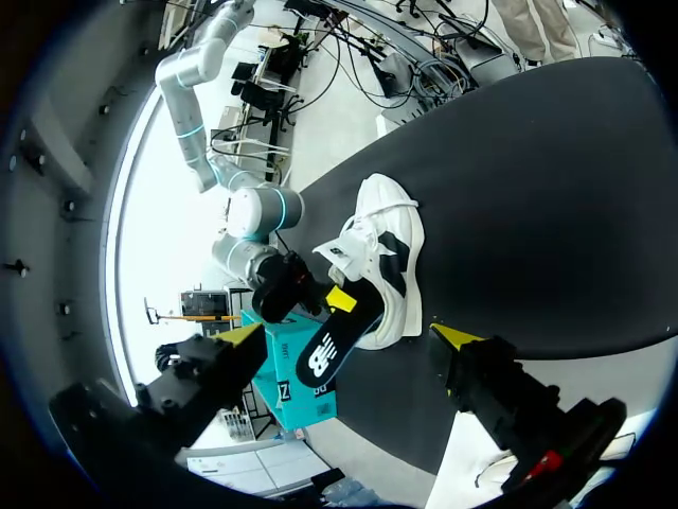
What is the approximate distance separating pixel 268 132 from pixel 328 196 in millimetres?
3549

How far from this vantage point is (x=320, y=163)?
7.185 ft

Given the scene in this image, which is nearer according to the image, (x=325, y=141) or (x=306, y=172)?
(x=325, y=141)

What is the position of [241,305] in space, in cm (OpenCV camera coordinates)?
(-149.3, 81.7, 292.9)

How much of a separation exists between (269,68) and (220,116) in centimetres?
146.6

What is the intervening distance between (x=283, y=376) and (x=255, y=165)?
11.668ft

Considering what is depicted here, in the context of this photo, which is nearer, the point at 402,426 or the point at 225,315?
the point at 402,426

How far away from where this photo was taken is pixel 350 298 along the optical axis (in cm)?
31.1

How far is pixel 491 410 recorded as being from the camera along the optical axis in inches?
1.63

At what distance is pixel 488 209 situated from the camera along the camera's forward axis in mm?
253

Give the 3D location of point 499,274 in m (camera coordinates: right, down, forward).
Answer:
(0.202, 0.032, 0.238)

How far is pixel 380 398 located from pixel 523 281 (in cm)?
35.9

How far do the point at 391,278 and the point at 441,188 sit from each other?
160 mm

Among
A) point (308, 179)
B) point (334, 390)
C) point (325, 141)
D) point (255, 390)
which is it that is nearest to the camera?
point (334, 390)

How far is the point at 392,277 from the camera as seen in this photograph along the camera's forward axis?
31.7cm

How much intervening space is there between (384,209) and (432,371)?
27.6cm

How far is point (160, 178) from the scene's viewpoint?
231.8cm

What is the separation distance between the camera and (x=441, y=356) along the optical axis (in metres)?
0.08

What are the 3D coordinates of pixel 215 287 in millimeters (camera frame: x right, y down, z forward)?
(-1810, 541, 2749)

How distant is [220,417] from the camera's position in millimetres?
2279

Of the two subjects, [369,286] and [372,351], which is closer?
[369,286]

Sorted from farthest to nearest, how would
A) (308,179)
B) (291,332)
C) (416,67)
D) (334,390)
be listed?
(308,179)
(416,67)
(334,390)
(291,332)

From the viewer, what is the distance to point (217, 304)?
2416mm
